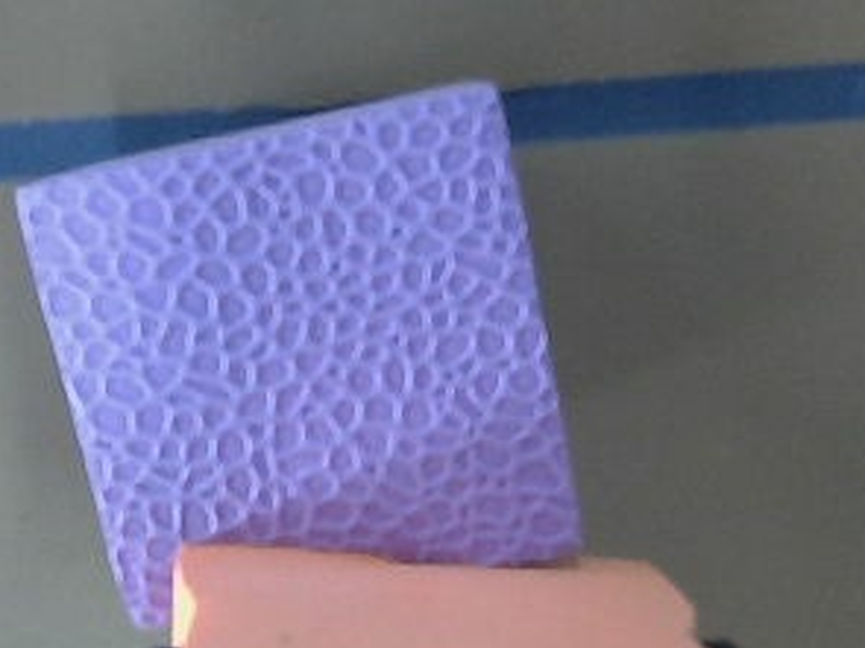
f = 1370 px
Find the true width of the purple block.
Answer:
6.0 centimetres
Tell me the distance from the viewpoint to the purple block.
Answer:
17.2 centimetres
